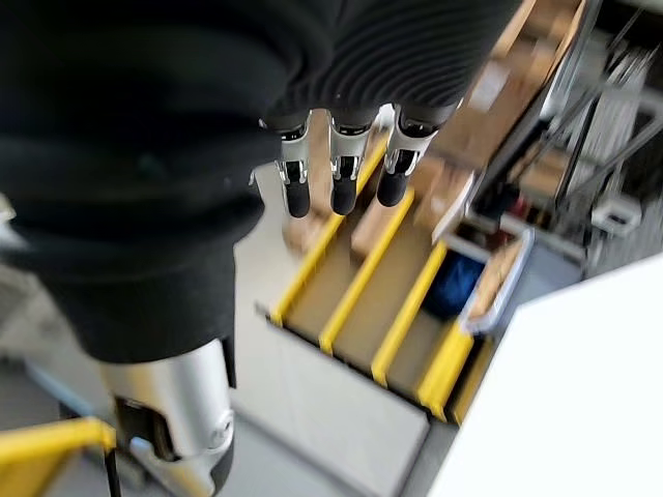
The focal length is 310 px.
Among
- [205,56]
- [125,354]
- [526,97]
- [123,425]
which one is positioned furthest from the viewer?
[526,97]

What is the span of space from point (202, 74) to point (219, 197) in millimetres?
21

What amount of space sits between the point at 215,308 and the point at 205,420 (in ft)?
0.125

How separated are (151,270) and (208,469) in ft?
0.304

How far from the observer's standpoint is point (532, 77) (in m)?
1.118

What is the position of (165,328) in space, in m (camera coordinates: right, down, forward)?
(-0.034, 0.015, 0.067)

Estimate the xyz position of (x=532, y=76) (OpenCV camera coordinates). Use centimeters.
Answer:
(74.8, -65.8, 111.5)

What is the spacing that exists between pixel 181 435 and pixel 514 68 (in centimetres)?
147.4

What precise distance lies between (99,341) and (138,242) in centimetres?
2.7

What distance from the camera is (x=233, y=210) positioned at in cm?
6.1

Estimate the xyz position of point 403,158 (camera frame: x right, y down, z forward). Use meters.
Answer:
(0.037, -0.047, 0.147)

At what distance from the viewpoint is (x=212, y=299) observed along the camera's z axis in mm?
71

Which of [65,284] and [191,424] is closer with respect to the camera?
[65,284]

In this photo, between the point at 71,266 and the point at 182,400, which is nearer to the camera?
the point at 71,266

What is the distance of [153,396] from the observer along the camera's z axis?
76mm

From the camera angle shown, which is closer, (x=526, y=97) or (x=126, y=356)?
(x=126, y=356)

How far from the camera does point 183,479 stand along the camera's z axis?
11.3 centimetres

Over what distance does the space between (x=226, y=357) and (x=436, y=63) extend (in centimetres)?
8.7

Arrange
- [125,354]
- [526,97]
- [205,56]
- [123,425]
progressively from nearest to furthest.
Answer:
[205,56] < [125,354] < [123,425] < [526,97]

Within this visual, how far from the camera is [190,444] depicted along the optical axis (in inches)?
3.88

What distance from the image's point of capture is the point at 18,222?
5.0 centimetres

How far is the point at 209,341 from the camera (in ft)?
0.251

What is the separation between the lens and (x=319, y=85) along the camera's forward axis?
0.066 m
